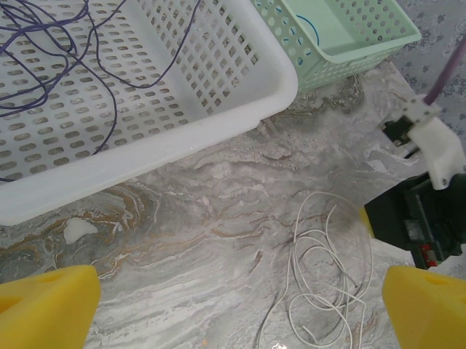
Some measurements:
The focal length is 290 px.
Compared with the jaws, the white basket at column 182, row 145 is off to the left.
The up/down offset of the white basket at column 182, row 145 from the tool axis, in the end effector's frame, is 2.0 centimeters up.
With the gripper as reference, the green basket at column 342, row 62 sits to the right.
The distance from the camera to the white basket at column 182, row 145 is 15.3 centimeters.
The forward offset of the green basket at column 342, row 62 from the gripper's fingertips along the gripper's axis is 25.4 centimeters.
